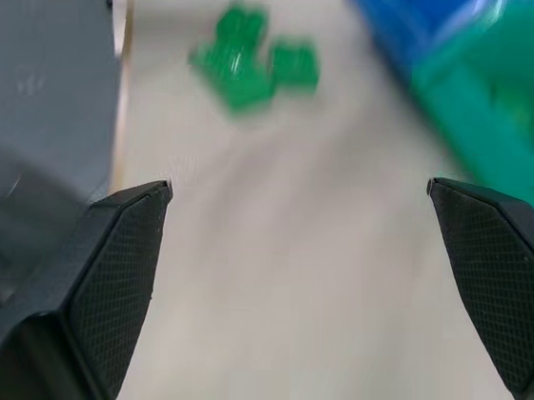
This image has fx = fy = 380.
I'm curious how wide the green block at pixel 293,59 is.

Around 3.3 centimetres

